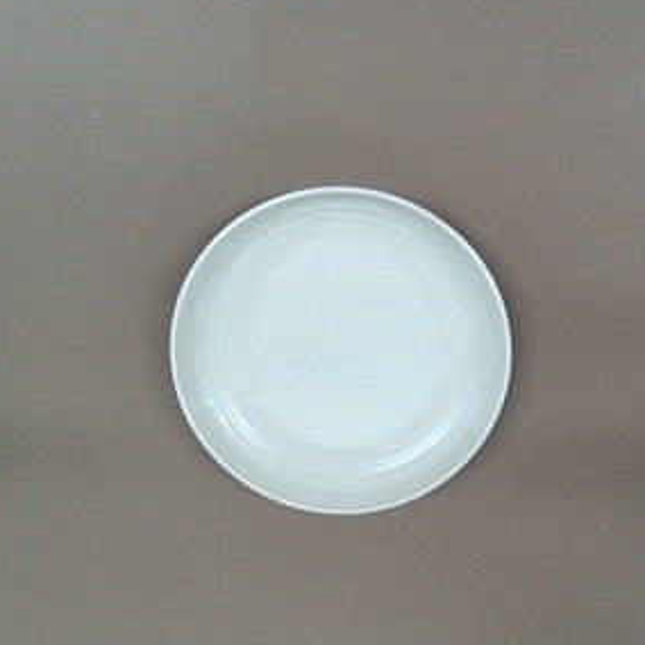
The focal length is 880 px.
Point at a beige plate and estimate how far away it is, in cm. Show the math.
Pixel: (341, 348)
Opposite edges: (169, 350), (512, 350)
Size in the image = 512 - 169 = 343 px
Actual size ≈ 20.1 cm
Depth = focal length * actual size / size in the image = 880 * 20.1 / 343 = 51.6 cm
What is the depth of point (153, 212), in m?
0.514
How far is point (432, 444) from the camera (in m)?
0.544
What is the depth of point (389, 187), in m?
0.511
